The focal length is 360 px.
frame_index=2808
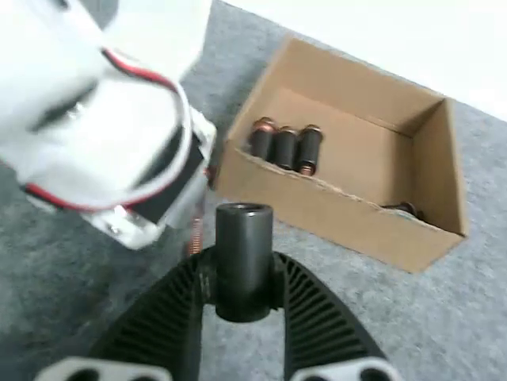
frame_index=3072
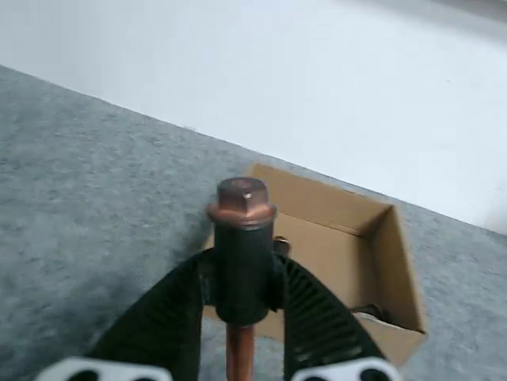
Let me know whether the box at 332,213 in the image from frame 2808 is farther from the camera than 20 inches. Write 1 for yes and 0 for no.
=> 0
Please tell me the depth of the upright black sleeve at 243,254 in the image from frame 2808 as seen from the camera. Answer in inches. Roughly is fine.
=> From the lens, the upright black sleeve at 243,254 in the image from frame 2808 is about 4 inches away.
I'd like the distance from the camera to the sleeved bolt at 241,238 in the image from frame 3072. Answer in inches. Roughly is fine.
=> The distance from the camera to the sleeved bolt at 241,238 in the image from frame 3072 is 4 inches.
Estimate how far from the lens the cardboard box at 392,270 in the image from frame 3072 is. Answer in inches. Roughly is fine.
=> Measured from the camera, the cardboard box at 392,270 in the image from frame 3072 is 12 inches away.
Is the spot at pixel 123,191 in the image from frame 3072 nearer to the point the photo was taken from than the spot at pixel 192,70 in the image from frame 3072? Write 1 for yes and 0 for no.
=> 1
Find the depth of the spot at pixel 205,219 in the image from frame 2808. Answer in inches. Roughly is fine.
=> Looking through the camera, the spot at pixel 205,219 in the image from frame 2808 is about 9 inches away.
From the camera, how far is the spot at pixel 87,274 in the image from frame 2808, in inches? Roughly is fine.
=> The camera sees the spot at pixel 87,274 in the image from frame 2808 at a depth of 7 inches.
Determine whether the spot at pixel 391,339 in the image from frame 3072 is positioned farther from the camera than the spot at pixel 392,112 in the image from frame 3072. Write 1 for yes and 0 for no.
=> 0
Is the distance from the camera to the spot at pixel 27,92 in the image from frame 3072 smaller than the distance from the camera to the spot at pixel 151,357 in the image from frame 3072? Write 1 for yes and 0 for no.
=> 0
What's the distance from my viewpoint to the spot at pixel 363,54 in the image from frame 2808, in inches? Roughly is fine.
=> The spot at pixel 363,54 in the image from frame 2808 sits 17 inches from the camera.
